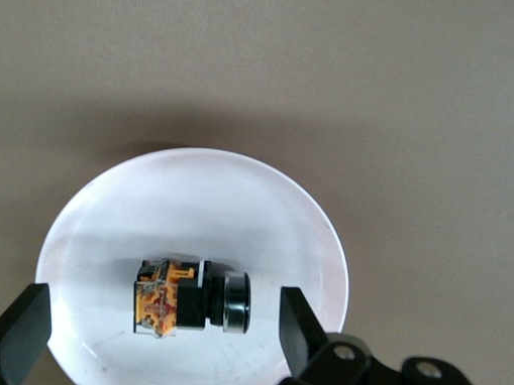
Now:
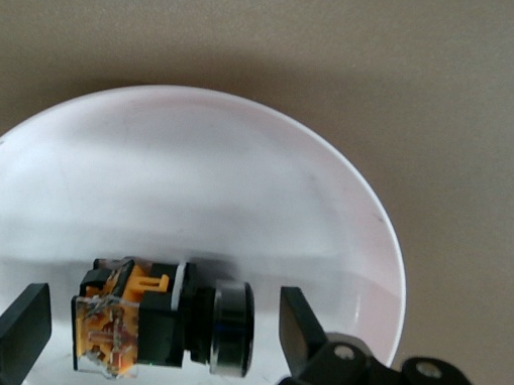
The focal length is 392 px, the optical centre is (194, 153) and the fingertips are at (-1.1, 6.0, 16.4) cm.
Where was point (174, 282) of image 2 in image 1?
[198, 272]
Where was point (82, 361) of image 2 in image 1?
[139, 326]
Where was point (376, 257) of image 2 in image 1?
[328, 253]
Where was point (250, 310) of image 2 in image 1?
[248, 289]
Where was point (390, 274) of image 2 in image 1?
[337, 263]
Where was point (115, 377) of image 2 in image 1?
[161, 337]
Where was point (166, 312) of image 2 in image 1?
[195, 289]
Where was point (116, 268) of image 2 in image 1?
[158, 265]
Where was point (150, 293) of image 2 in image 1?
[183, 279]
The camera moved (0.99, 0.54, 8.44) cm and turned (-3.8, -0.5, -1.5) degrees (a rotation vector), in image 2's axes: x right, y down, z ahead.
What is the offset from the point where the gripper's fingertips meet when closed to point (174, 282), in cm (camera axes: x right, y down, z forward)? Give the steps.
In image 1: (198, 272)
Lens distortion: small
Corrected for the turn = (198, 272) rotated by (3.8, 0.5, 1.5) degrees = (199, 244)
Disparity in y = 244 - 282 = -38 px
Pixels from centre = 244 - 153 = 91 px
Depth = (focal length * move down - pixels from centre * move ahead) / disparity = (392 * 0.54 - 91 * 8.44) / (-38) = (211.68 - 768.04) / (-38) = -556.36 / (-38) = 14.6 cm
Right of the camera = (x - centre x) * depth / focal length = (174 - 194) * 14.6 / 392 = -0.7 cm
Down from the camera = (y - centre y) * depth / focal length = (282 - 153) * 14.6 / 392 = 4.8 cm
Offset = (right, down, depth) - fingertips = (-0.7, 4.8, 14.6) - (-1.1, 6.0, 16.4) = (0.4, -1.2, -1.8) cm
Is that point where the fingertips would close? maybe
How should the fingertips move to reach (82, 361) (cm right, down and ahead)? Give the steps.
In image 1: (139, 326)
Lens distortion: small
Corrected for the turn = (139, 326) rotated by (3.8, 0.5, 1.5) degrees = (140, 294)
Disparity in y = 294 - 361 = -67 px
Pixels from centre = 294 - 153 = 141 px
Depth = (focal length * move down - pixels from centre * move ahead) / disparity = (392 * 0.54 - 141 * 8.44) / (-67) = (211.68 - 1190.04) / (-67) = -978.36 / (-67) = 14.6 cm
Right of the camera = (x - centre x) * depth / focal length = (82 - 194) * 14.6 / 392 = -4.2 cm
Down from the camera = (y - centre y) * depth / focal length = (361 - 153) * 14.6 / 392 = 7.7 cm
Offset = (right, down, depth) - fingertips = (-4.2, 7.7, 14.6) - (-1.1, 6.0, 16.4) = (-3.1, 1.7, -1.8) cm
Is that point where the fingertips would close? maybe
